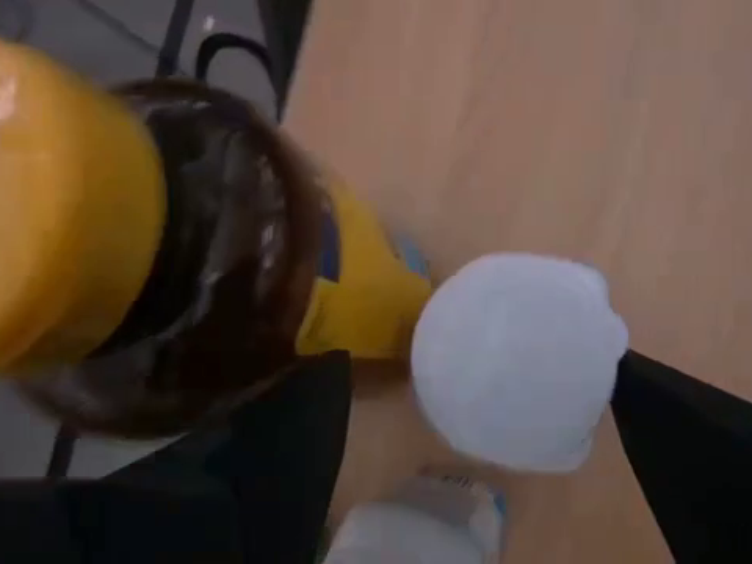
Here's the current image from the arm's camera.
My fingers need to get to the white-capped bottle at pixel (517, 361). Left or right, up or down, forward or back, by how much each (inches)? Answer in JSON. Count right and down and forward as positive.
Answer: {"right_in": 0.2, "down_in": -0.3, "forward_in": -0.4}
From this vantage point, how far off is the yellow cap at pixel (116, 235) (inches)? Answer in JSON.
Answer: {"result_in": 2.7}
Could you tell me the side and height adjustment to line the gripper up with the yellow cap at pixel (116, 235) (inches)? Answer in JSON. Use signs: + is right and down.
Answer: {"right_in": -2.1, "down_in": -1.5}
